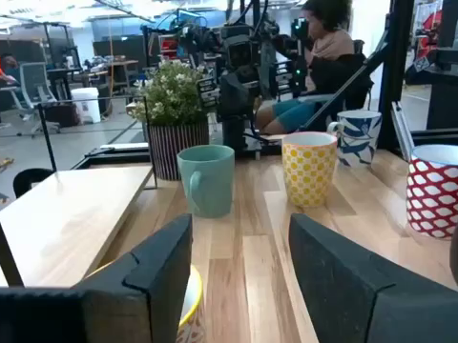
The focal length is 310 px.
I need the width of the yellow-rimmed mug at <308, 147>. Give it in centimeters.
7.5
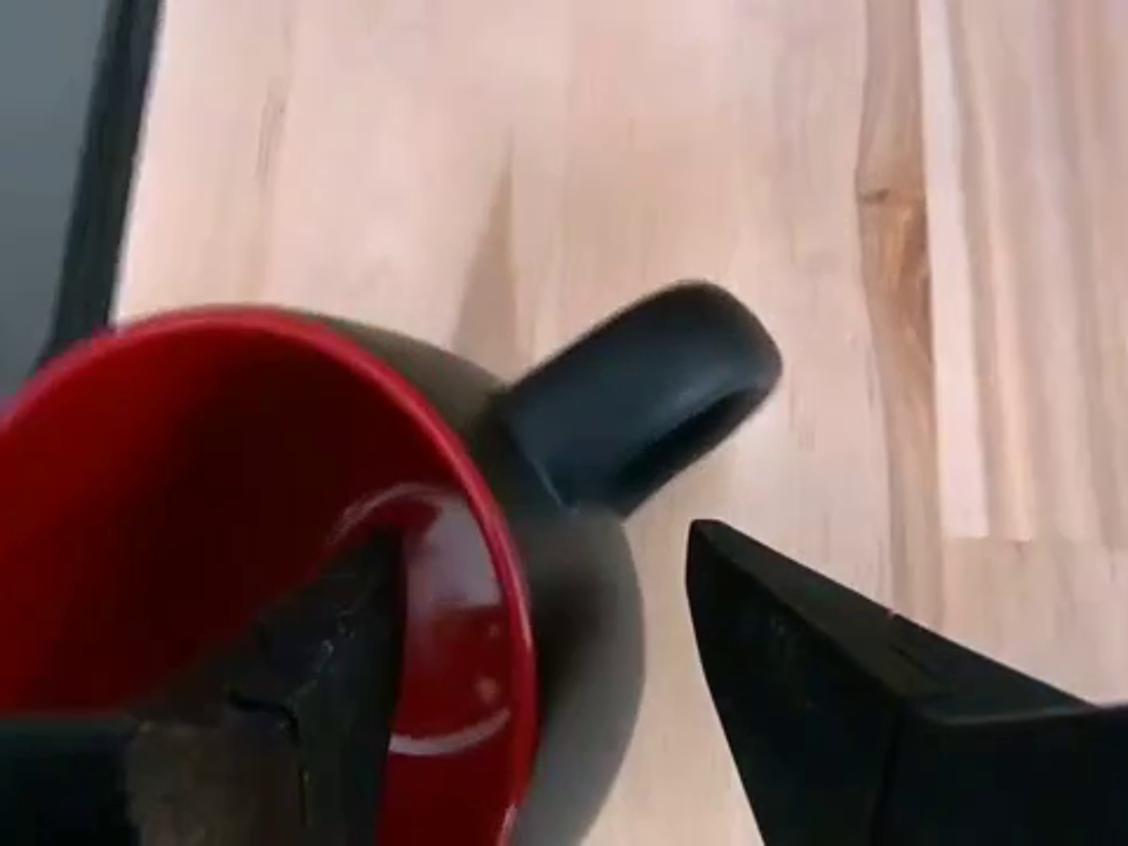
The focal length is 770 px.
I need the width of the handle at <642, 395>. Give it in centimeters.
2.3
